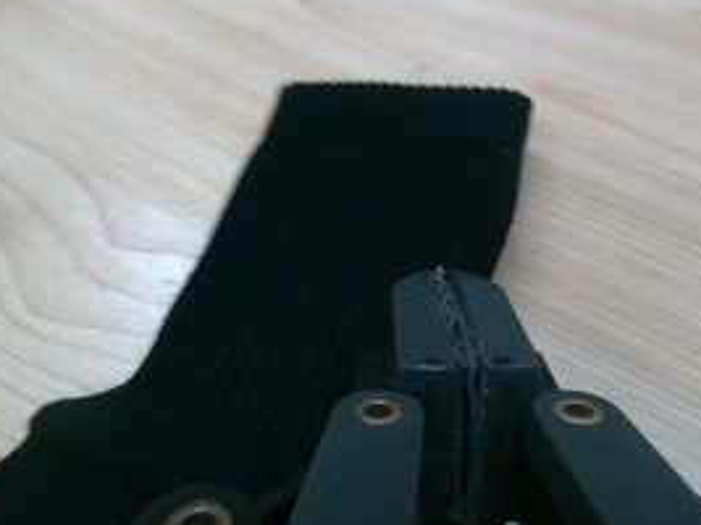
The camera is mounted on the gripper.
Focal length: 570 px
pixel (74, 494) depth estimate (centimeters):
9.4
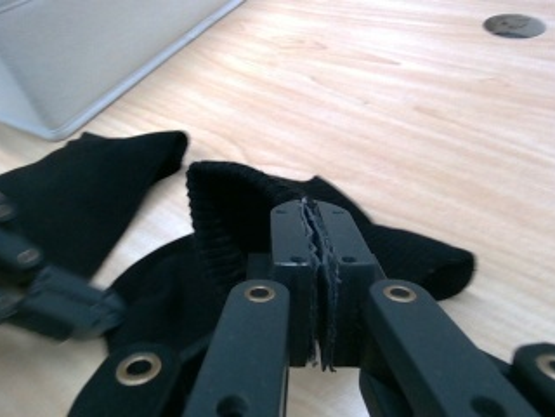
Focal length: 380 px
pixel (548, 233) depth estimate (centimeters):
19.4
